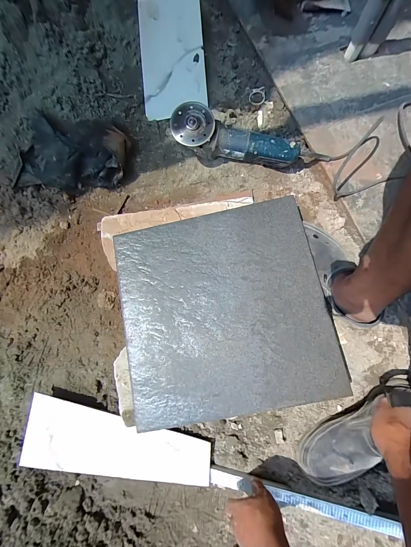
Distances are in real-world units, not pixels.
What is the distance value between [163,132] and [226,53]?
0.30m

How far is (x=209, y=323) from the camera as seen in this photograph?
1.600 ft

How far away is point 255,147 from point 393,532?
0.78 meters

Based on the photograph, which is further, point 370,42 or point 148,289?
point 370,42

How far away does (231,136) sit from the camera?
21.88 inches

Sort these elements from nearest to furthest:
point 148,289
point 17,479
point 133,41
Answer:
point 148,289, point 17,479, point 133,41

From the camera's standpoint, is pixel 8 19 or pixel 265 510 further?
pixel 8 19

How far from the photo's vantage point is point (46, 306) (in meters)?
0.64

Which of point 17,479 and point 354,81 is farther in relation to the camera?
point 354,81

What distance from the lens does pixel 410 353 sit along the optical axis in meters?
0.51

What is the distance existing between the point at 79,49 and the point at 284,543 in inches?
43.17

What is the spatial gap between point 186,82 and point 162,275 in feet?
1.68

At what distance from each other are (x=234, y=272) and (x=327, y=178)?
0.32 m

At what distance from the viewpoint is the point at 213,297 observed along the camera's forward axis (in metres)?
0.50

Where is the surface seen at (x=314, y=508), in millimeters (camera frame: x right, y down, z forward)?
(205, 443, 470)

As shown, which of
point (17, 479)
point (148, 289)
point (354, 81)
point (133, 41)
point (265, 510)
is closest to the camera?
point (265, 510)

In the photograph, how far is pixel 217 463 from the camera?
51.5cm

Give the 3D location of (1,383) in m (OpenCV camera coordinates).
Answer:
(-0.502, 0.271, 0.612)

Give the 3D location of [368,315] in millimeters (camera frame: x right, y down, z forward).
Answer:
(309, 79, 473)

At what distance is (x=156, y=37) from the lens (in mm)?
649

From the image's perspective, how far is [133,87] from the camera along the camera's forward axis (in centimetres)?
69.6

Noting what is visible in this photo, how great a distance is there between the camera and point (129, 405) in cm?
49.1

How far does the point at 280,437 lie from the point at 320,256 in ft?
1.26
